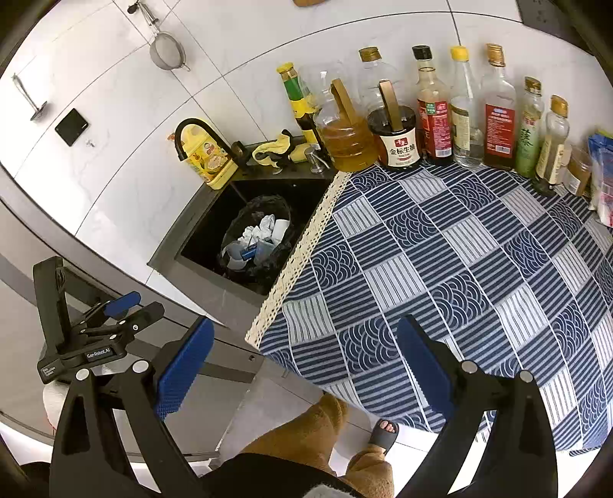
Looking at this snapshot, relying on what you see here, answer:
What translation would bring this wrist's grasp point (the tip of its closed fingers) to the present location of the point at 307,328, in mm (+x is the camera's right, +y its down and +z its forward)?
(5, 78, 227)

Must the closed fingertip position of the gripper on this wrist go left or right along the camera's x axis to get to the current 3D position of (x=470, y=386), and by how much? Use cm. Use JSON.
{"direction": "right", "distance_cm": 5.8}

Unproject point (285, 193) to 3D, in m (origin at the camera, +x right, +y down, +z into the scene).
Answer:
(-0.050, -0.175, 0.659)

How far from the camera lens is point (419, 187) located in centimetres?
39.7

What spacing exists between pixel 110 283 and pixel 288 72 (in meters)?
0.771

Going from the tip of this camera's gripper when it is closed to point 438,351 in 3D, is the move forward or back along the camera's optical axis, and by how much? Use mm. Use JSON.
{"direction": "back", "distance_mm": 50}

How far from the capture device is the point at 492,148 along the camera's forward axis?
306 millimetres

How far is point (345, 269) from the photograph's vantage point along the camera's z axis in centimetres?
38.4

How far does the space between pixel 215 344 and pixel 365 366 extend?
876 mm

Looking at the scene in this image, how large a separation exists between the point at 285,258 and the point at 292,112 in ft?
1.304

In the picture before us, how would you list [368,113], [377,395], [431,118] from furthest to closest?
[368,113] → [431,118] → [377,395]

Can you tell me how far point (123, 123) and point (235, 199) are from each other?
0.481m

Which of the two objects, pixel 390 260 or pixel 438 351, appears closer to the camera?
pixel 438 351

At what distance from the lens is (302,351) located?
1.100ft

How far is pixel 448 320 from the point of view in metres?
0.267

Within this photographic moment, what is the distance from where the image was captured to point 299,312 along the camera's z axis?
37.7 centimetres

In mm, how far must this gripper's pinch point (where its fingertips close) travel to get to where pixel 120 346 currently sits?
160

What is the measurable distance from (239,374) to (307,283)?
3.345 ft

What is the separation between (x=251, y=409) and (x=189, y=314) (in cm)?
77.8

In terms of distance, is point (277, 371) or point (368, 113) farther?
point (277, 371)

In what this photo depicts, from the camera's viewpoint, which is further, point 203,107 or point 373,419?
point 373,419

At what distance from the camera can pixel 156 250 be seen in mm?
673

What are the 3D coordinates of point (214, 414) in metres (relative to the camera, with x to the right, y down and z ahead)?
(-0.503, 0.906, 1.042)

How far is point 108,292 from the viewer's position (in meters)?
0.560

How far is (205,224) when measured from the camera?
71.0 centimetres

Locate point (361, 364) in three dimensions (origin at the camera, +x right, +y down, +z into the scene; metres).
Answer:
(0.079, 0.149, 0.291)

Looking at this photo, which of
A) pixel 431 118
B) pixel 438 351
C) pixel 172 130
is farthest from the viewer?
pixel 172 130
